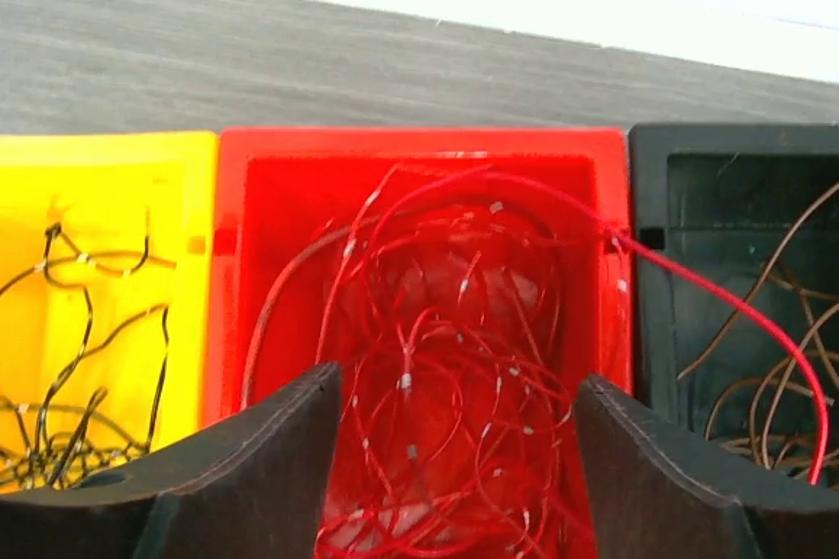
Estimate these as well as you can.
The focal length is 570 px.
The adjoining red bin seen at [287, 180] has a depth from the camera of 17.4 cm.
In the gripper's forward direction, the gap from the tips to the black bin seen at [719, 190] measures 7.0 cm.
The side offset from the fingertips to the yellow bin seen at [105, 213] works out to 13.4 cm to the left.
Compared with the fingertips, the adjoining red bin seen at [287, 180] sits off to the side by 5.2 cm to the left.
In the gripper's forward direction, the gap from the tips to the yellow bin seen at [105, 213] measures 8.2 cm.
Horizontally, the black bin seen at [719, 190] is offset from the gripper to the right.
